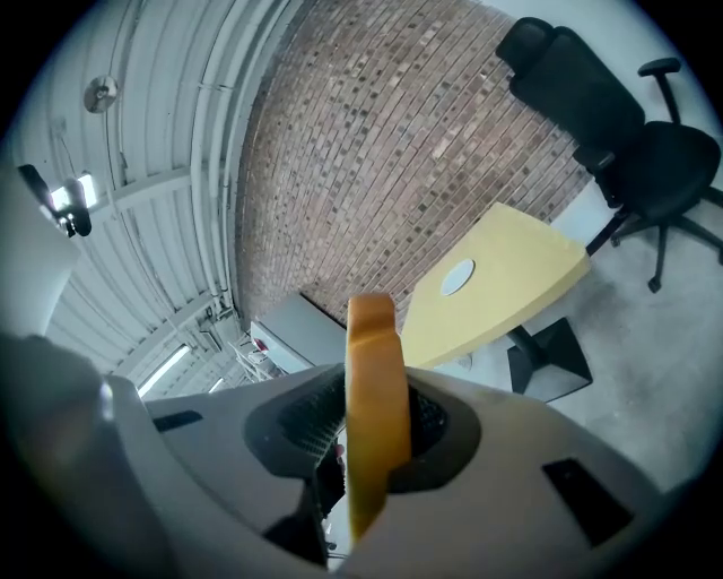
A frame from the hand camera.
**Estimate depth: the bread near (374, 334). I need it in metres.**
I'd estimate 0.10 m.

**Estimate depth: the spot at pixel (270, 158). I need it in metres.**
I'd estimate 1.13 m.

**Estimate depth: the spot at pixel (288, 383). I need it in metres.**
I'd estimate 0.08 m.

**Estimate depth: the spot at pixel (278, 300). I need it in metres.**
I'd estimate 2.23 m.

